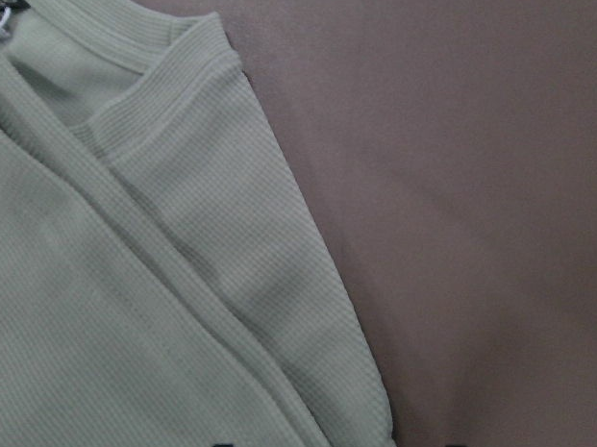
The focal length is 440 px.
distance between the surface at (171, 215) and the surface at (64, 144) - 5.3 centimeters
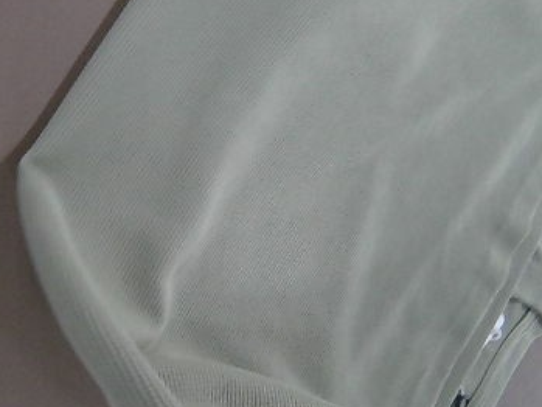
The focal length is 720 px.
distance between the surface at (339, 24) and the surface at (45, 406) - 25.1 centimeters
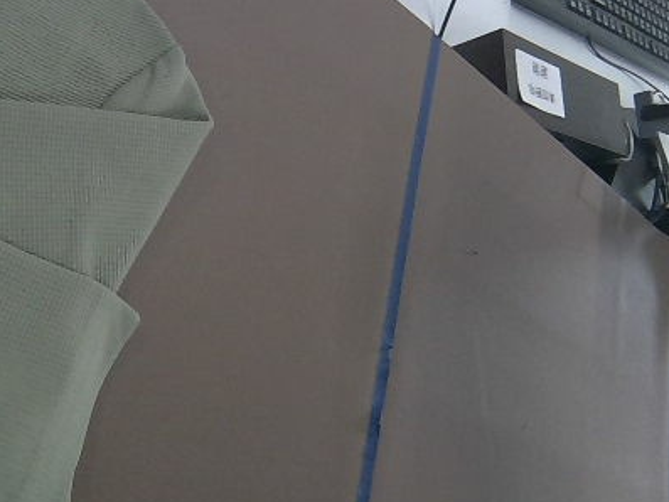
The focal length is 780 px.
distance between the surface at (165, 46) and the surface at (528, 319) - 34.3 centimeters
